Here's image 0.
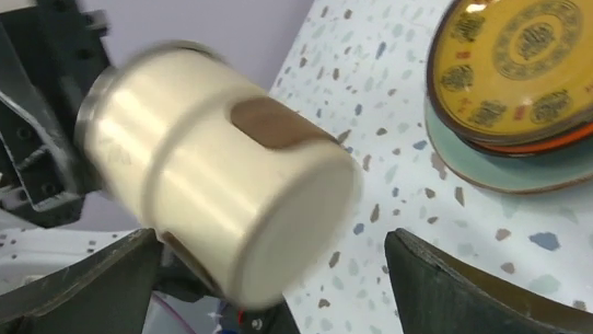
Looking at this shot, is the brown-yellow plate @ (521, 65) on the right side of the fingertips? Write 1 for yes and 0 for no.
1
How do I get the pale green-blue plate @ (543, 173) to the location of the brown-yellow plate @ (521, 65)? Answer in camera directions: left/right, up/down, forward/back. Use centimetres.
0.5 cm to the left, then 7.1 cm up, then 1.4 cm forward.
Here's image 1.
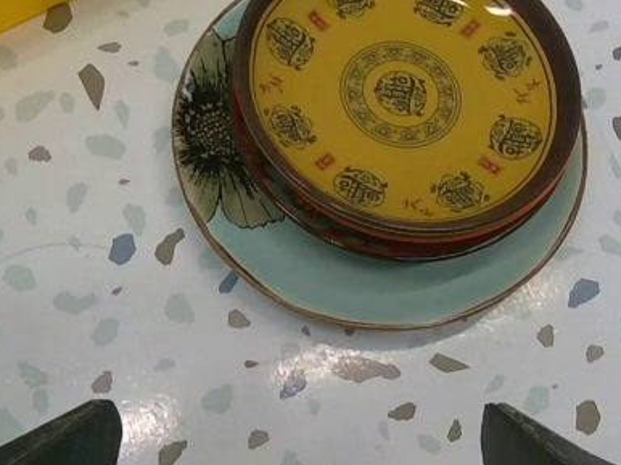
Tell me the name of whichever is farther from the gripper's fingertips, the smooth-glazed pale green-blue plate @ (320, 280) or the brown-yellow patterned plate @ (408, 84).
The brown-yellow patterned plate.
